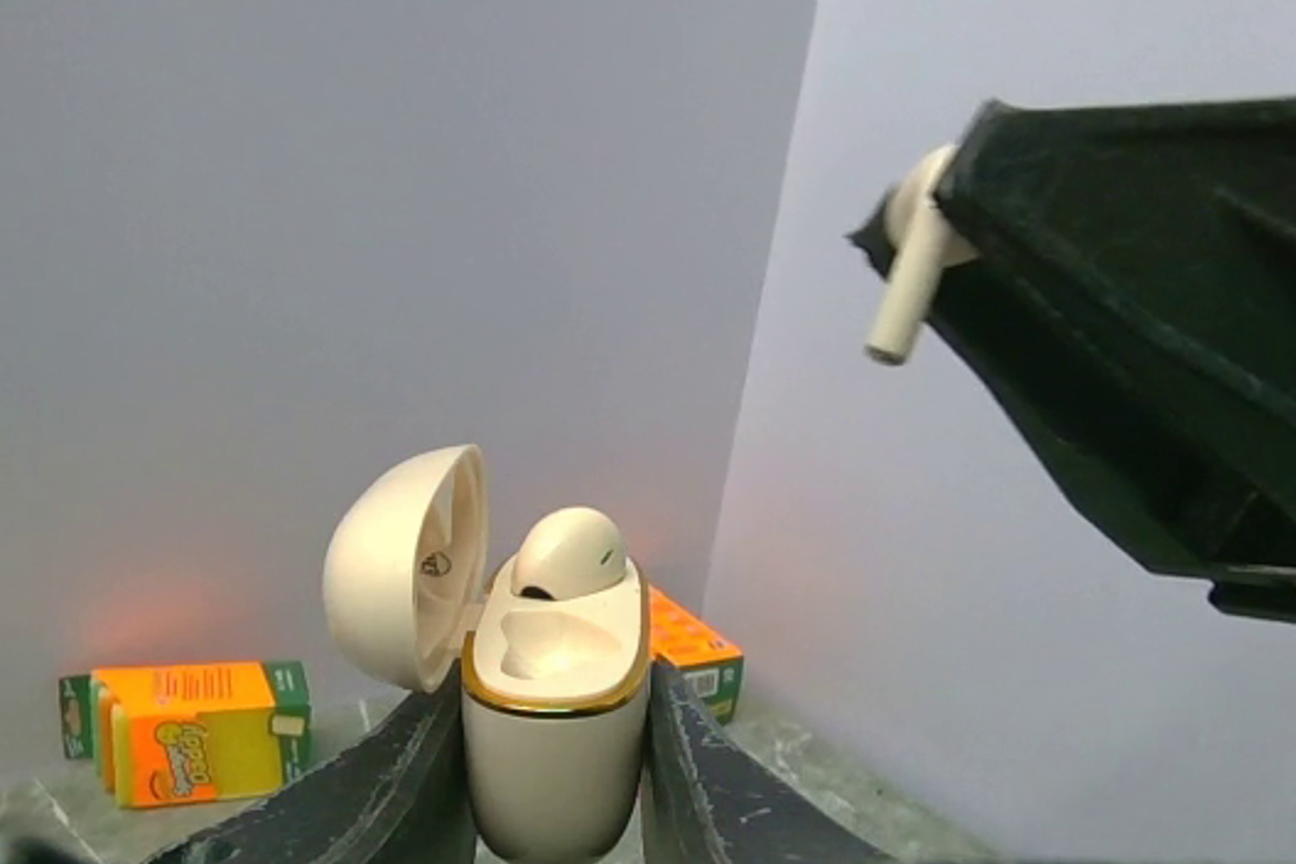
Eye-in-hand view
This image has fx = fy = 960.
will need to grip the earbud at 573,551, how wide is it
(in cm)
Roughly 1.5 centimeters.

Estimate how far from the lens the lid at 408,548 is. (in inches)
I'd say 4.4 inches.

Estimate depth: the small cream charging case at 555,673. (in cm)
11.7 centimeters.

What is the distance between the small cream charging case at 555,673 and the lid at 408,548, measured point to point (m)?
Straight line: 0.023 meters.

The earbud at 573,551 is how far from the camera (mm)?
Roughly 135 millimeters from the viewpoint.

